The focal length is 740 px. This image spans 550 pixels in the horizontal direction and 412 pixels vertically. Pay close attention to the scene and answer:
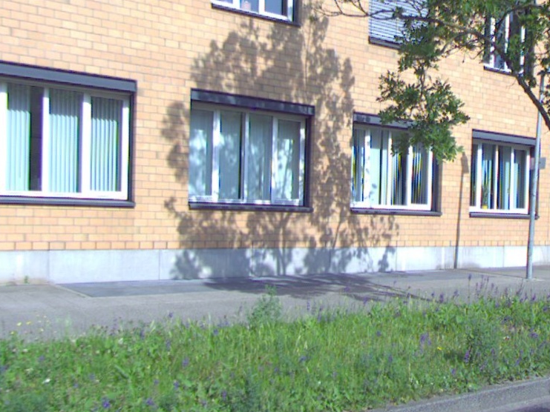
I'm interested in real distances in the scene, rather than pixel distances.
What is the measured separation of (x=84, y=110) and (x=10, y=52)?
1426 millimetres

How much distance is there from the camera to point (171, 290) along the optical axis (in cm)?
1142

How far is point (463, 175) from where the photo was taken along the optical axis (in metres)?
17.3

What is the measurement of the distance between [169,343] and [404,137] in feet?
14.1

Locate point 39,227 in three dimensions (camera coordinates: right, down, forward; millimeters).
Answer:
(-3634, 333, 11947)

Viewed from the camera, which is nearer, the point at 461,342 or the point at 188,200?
the point at 461,342

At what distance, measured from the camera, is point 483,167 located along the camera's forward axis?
18.2m

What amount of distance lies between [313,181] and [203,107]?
8.71ft

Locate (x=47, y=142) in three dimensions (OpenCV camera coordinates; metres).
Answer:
(-3.67, -0.98, 12.51)

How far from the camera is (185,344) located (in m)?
6.56

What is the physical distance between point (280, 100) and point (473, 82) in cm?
560

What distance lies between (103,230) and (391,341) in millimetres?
6456

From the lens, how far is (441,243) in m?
17.0

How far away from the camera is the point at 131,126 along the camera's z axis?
1304cm

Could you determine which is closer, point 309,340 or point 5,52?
point 309,340

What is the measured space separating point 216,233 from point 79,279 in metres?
2.59

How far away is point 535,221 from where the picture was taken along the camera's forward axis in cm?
1886

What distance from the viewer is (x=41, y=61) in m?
11.9

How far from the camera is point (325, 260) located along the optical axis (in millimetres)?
15044

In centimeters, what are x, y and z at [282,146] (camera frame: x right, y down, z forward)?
(17, -117, 1524)

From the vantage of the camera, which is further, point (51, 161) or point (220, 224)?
point (220, 224)

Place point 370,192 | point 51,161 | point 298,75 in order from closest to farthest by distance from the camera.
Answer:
point 51,161
point 298,75
point 370,192

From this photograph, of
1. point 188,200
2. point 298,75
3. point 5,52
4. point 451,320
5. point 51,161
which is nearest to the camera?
point 451,320
